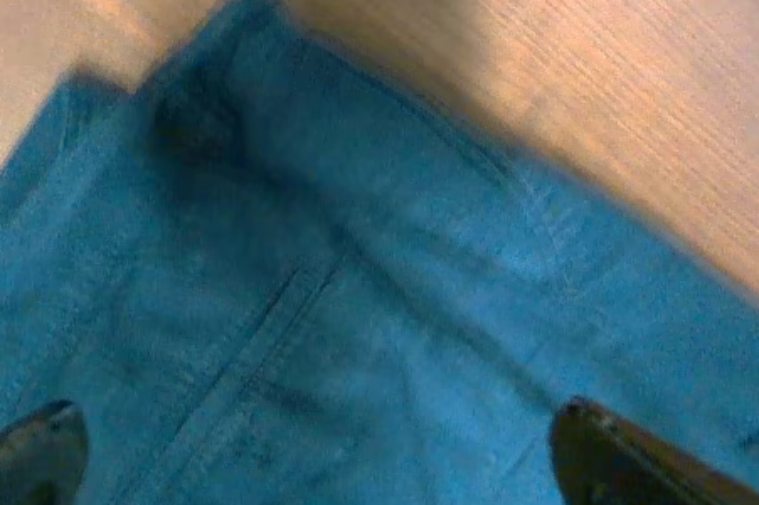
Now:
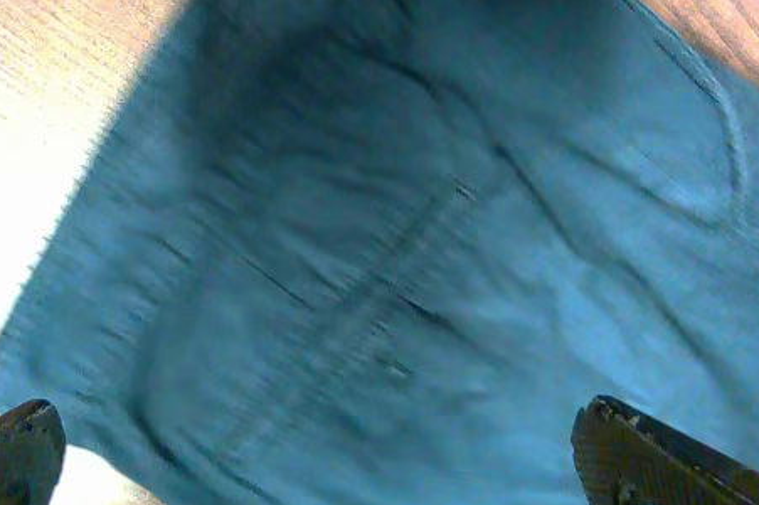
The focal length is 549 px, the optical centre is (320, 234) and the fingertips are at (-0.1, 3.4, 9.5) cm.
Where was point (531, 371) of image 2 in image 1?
[388, 438]
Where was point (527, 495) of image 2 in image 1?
out of view
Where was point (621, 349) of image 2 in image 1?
[474, 408]
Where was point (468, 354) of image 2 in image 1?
[326, 427]
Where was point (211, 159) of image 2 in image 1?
[59, 262]
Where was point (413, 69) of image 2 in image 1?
[247, 169]
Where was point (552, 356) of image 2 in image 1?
[407, 421]
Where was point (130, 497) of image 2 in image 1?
out of view
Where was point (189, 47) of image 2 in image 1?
[31, 164]
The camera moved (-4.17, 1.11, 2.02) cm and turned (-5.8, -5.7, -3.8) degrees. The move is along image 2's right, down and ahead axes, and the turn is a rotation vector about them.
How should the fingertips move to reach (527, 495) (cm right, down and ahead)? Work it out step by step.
Same point in image 1: out of view, so can't triangulate
Estimated depth ≈ 27.1 cm
Right of the camera ≈ 10.4 cm
Down from the camera ≈ 13.0 cm
Offset = (right, down, depth) - fingertips = (10.4, 13.0, 27.1) - (-0.1, 3.4, 9.5) = (10.5, 9.6, 17.6) cm
Between the fingers? no
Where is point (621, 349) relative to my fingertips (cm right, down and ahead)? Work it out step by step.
Same point in image 1: (474, 408)
Lens distortion: small
With the camera's turn undone = (474, 408) rotated by (5.8, 5.7, 3.8) degrees = (519, 365)
Parallax in x = 519 - 621 = -102 px
Pixels from centre = 519 - 320 = 199 px
Depth = (focal length × move right - pixels from centre × move ahead) / parallax = (549 × (-4.17) - 199 × 2.02) / (-102) = (-2289.33 - 401.98) / (-102) = -2691.31 / (-102) = 26.4 cm
Right of the camera ≈ 14.7 cm
Down from the camera ≈ 5.6 cm
Offset = (right, down, depth) - fingertips = (14.7, 5.6, 26.4) - (-0.1, 3.4, 9.5) = (14.8, 2.2, 16.9) cm
Between the fingers? no
